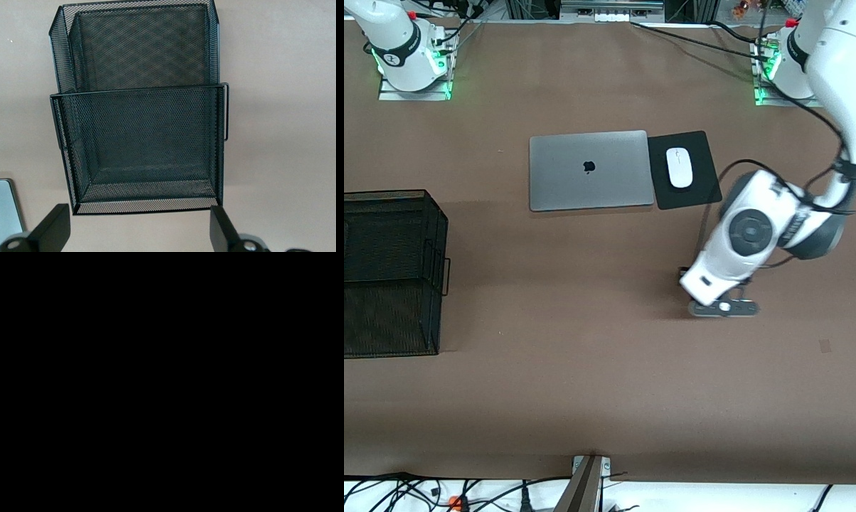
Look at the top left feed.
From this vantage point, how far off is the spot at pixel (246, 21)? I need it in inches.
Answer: 17.8 inches
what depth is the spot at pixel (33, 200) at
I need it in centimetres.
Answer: 54.9 centimetres
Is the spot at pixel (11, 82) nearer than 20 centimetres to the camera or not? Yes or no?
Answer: No
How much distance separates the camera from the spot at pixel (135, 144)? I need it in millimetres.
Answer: 509 millimetres
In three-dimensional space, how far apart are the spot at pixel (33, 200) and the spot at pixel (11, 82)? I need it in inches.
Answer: 10.8 inches
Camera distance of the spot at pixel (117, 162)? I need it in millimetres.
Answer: 522 millimetres
